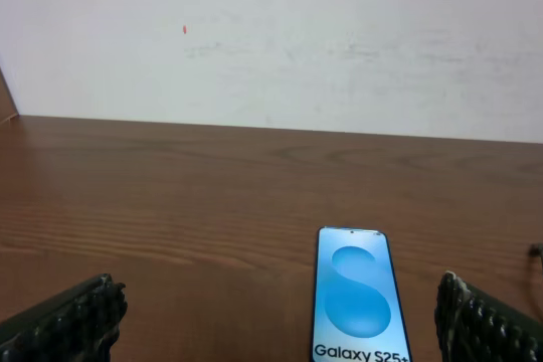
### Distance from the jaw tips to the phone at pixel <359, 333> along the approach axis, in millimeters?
The phone at pixel <359, 333> is 107 millimeters ahead.

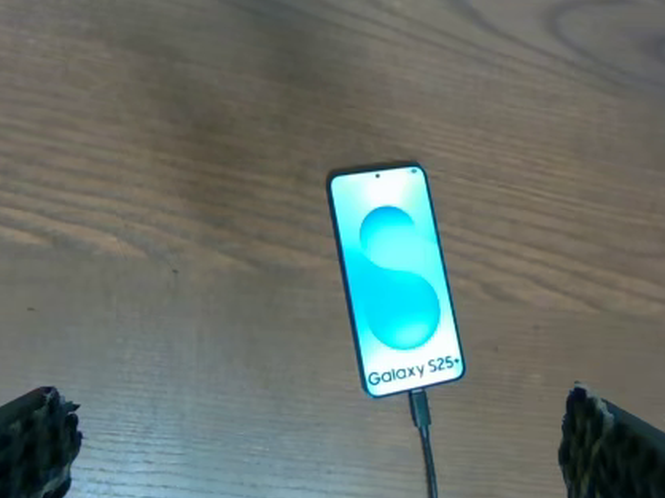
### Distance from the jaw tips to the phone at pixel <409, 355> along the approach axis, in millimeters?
The phone at pixel <409, 355> is 216 millimeters ahead.

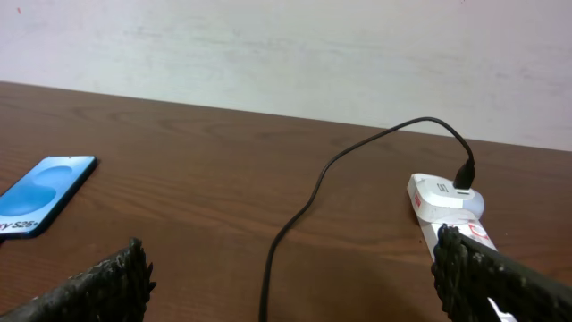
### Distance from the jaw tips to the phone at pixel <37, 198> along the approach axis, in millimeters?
The phone at pixel <37, 198> is 220 millimeters ahead.

